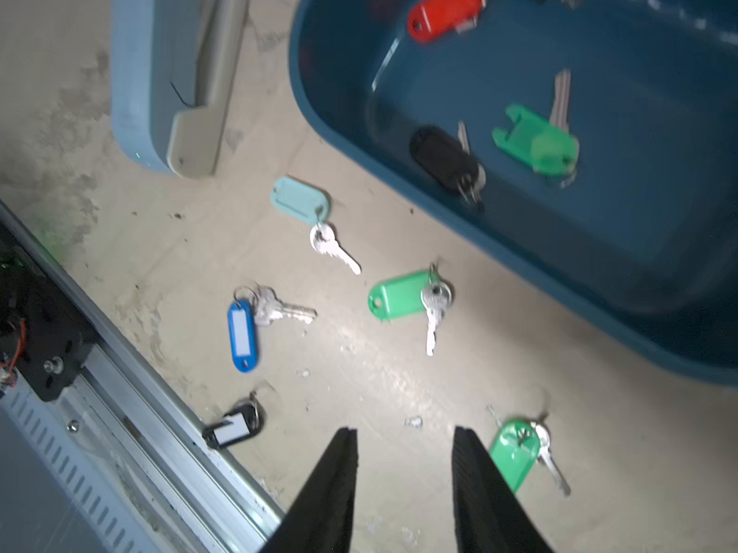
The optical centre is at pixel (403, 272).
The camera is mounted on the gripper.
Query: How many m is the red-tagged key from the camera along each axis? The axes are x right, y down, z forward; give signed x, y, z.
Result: [0.028, -0.143, 0.186]
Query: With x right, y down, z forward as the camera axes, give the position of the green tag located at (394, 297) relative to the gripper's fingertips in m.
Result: [-0.006, -0.035, 0.103]
